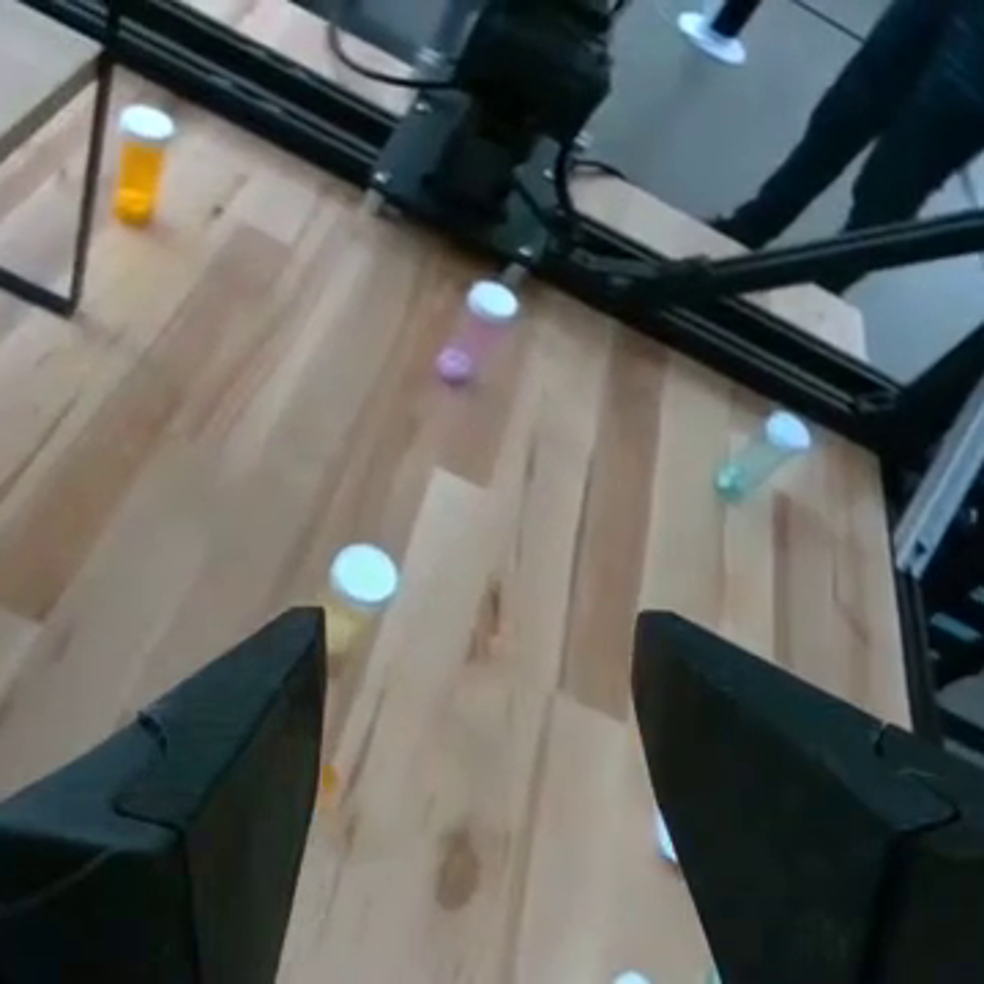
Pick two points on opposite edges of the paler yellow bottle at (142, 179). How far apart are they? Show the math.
Actual size ≈ 6.4 cm
Edges: (139, 223), (147, 109)
Apparent size = √((147 − 139)² + (223 − 109)²) = 114 px
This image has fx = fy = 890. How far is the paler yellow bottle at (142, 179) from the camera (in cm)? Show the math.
Distance = focal length × actual size ÷ apparent size = 890 × 6.4 ÷ 114 = 50.0 cm
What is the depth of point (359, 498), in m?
0.457
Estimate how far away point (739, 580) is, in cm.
52.7
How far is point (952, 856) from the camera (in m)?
0.055
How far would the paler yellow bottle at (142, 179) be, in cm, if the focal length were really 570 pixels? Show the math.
Distance = focal length × actual size ÷ apparent size = 570 × 6.4 ÷ 114 = 32.0 cm
